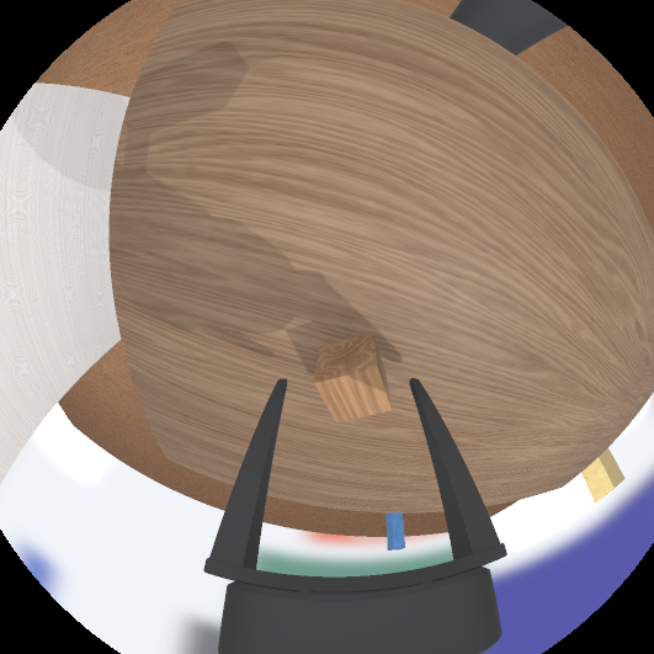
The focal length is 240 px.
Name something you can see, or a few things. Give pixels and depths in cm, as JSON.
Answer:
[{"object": "cube", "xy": [352, 378], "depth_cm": 12.1}]

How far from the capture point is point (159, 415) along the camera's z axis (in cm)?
22.4

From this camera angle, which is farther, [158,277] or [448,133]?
[158,277]

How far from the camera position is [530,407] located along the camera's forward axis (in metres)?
0.18

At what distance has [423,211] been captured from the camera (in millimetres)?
109

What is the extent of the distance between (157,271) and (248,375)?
103 millimetres

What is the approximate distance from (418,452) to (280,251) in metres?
0.23

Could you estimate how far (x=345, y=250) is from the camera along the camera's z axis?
4.88 inches

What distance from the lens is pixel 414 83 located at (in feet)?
0.24

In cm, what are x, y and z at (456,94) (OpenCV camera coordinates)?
(6.8, -12.5, 7.1)

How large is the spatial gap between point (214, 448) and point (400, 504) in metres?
0.29

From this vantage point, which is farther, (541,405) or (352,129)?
(541,405)

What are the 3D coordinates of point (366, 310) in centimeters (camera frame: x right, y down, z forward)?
(2.3, -0.9, 14.0)

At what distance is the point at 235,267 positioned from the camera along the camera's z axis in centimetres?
13.3

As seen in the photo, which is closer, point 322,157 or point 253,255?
point 322,157

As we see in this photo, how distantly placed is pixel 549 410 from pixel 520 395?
8.1 centimetres

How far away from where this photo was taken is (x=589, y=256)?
3.89 inches

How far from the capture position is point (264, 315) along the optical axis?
0.483ft
